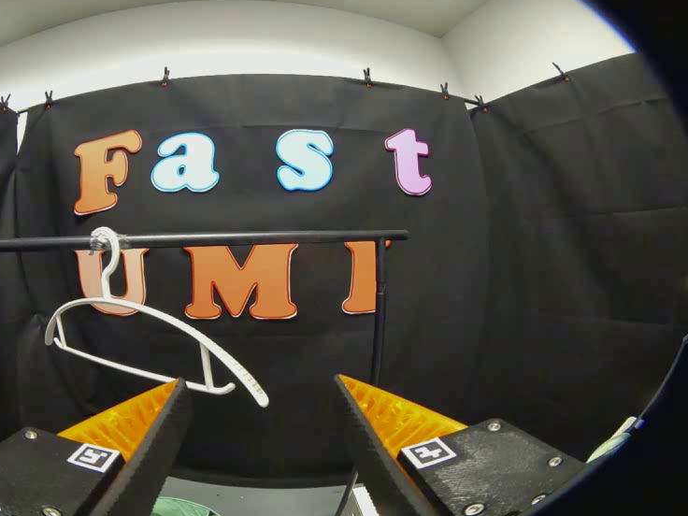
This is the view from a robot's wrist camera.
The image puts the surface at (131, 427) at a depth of 7.6cm.
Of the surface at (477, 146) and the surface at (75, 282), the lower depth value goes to the surface at (75, 282).
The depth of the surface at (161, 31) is 76.5cm.
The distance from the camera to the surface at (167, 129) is 81.6cm.
